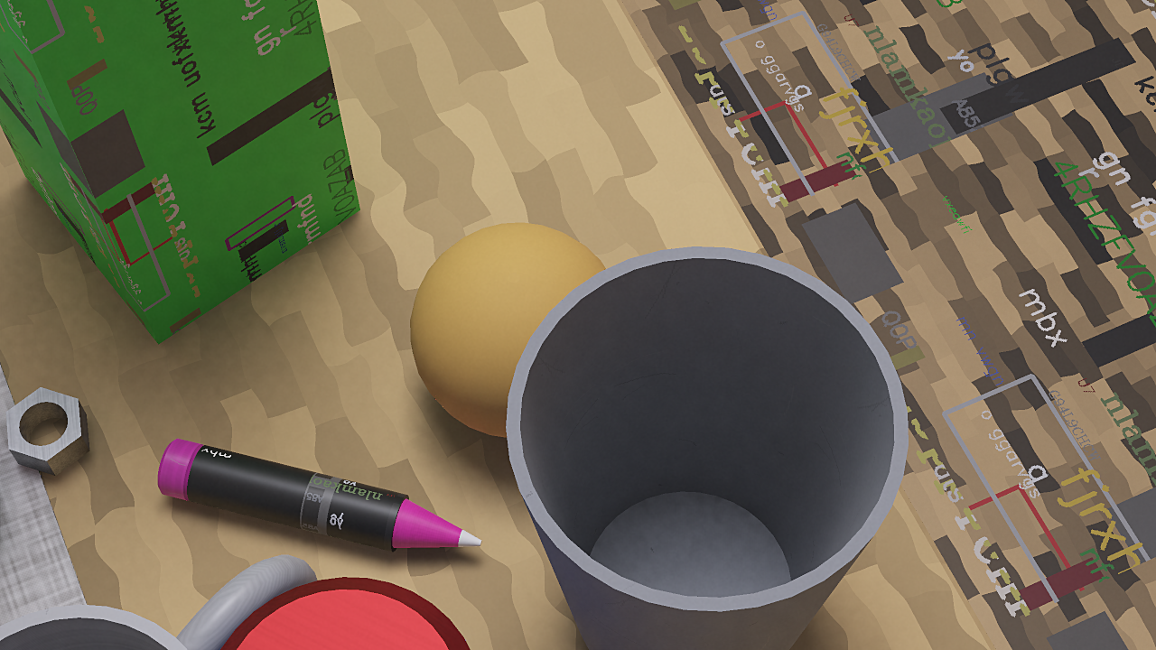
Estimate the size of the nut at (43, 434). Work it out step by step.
Physical size ~ 2.2 cm
Endpoints: (13, 456), (82, 407)
Size in pixels = sqrt((82 - 13)**2 + (456 - 407)**2) = 85 px
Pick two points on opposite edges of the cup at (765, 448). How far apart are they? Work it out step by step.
Physical size ~ 8.4 cm
Endpoints: (508, 448), (907, 448)
Size in pixels = 907 - 508 = 399 px
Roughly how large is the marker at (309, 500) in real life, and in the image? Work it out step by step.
Physical size ~ 8.7 cm
Endpoints: (160, 463), (480, 543)
Size in pixels = sqrt((480 - 160)**2 + (543 - 463)**2) = 330 px
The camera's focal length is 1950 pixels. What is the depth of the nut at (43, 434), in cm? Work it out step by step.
Depth = focal length * physical size / size in pixels = 1950 * 2.2 / 85 = 50.5 cm
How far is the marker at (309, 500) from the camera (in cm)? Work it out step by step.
Depth = focal length * physical size / size in pixels = 1950 * 8.7 / 330 = 51.4 cm
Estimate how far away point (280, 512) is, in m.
0.51
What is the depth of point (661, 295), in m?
0.44
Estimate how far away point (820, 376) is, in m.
0.45
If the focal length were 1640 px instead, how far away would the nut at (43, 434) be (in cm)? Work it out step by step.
Depth = focal length * physical size / size in pixels = 1640 * 2.2 / 85 = 42.4 cm
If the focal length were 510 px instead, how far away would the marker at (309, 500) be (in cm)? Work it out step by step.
Depth = focal length * physical size / size in pixels = 510 * 8.7 / 330 = 13.4 cm
